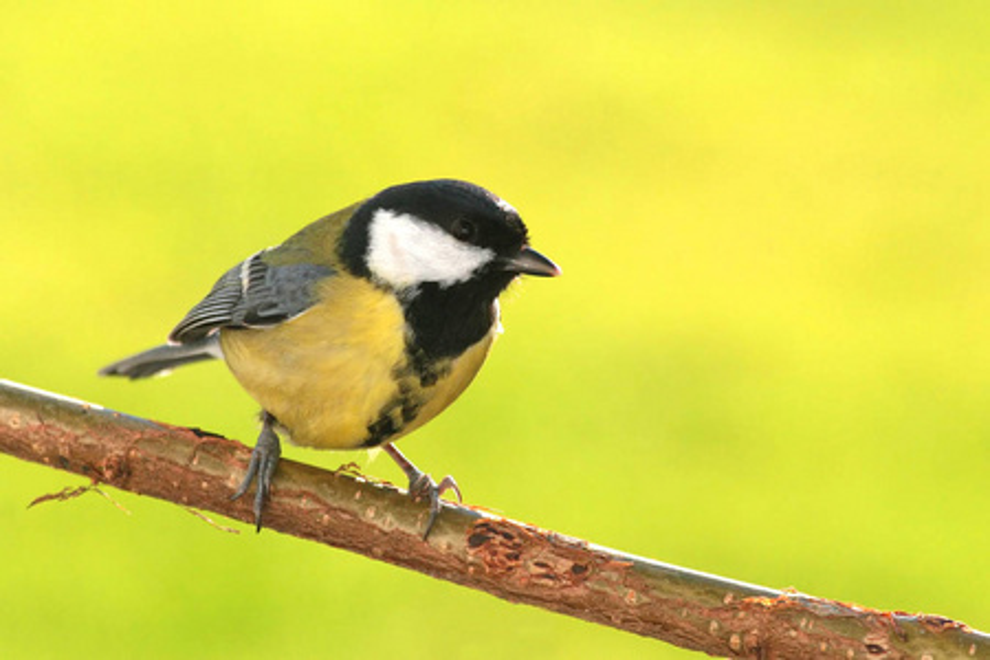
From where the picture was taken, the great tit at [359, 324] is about 0.390 metres away.
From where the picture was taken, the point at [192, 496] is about 0.392 metres away.
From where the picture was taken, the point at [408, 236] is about 0.384 metres away.
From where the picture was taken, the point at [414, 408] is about 0.395 metres away.
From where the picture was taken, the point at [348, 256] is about 0.401 metres away.
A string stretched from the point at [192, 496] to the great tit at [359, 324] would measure 0.050 metres.
